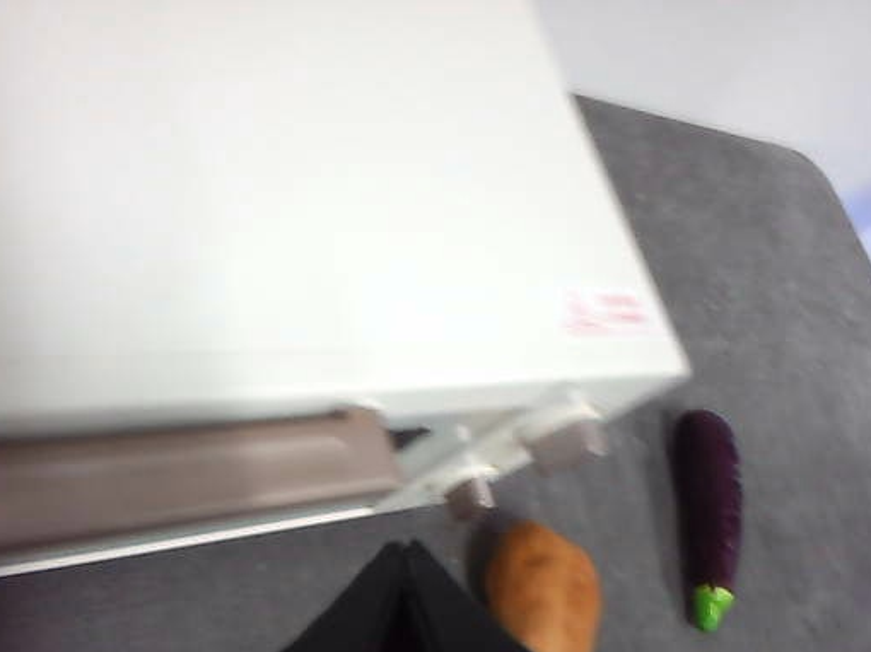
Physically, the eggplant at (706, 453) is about 0.159 m in length.
